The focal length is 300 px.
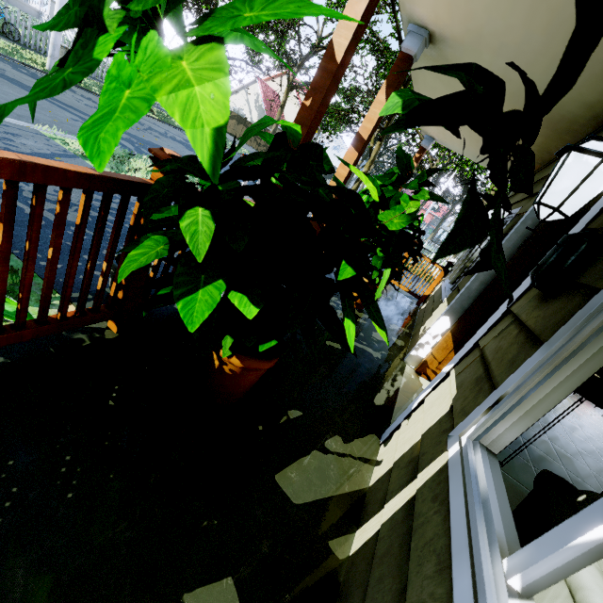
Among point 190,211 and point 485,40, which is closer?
point 190,211

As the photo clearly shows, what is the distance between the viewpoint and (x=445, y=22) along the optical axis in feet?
8.06

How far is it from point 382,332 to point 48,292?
59.9 inches

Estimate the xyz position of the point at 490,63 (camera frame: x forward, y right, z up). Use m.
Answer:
(2.63, 1.65, 2.08)

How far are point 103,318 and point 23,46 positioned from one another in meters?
18.1

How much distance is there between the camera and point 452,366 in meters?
1.85

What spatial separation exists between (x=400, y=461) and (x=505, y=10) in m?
2.96

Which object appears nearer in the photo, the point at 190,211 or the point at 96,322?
the point at 190,211

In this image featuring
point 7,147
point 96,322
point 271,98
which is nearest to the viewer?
point 96,322

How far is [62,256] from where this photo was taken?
9.39 feet

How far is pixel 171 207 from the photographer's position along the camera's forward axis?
1.39 m

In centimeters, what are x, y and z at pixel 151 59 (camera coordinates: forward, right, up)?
(66, -33, 53)

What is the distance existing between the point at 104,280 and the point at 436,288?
569 cm

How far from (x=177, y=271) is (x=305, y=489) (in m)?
1.29

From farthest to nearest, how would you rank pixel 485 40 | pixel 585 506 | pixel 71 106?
1. pixel 71 106
2. pixel 485 40
3. pixel 585 506

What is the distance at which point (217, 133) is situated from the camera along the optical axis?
0.65 m

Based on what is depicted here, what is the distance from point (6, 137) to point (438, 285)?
7778mm

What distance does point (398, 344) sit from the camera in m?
3.97

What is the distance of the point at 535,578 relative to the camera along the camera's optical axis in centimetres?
66

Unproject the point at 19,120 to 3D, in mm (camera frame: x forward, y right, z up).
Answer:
(5750, -5382, 3459)

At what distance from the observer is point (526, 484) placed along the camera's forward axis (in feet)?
8.77

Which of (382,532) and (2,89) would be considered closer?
(382,532)

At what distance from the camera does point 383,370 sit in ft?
10.3
